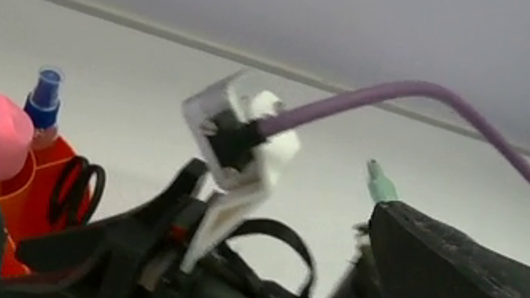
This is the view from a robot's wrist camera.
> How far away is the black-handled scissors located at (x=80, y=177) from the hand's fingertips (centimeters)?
About 28.5 cm.
